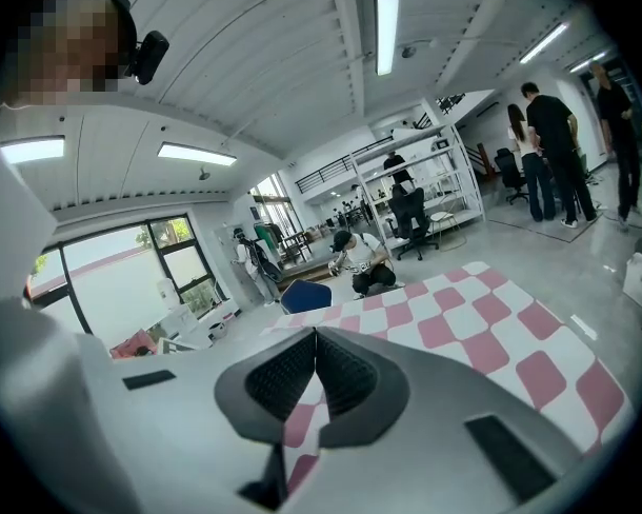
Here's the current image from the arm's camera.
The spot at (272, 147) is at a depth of 2792 mm.
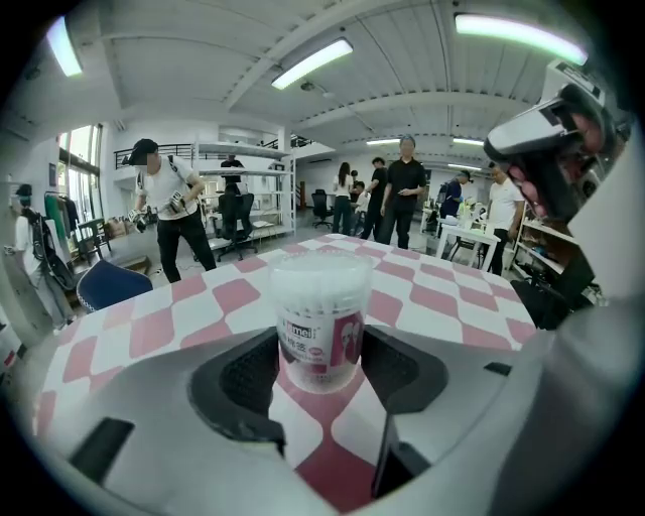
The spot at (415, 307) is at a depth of 207 mm.
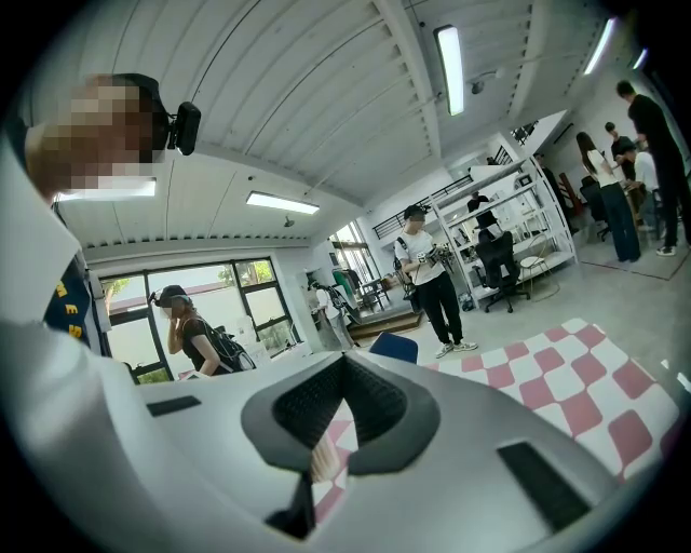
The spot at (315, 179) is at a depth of 2404 mm.
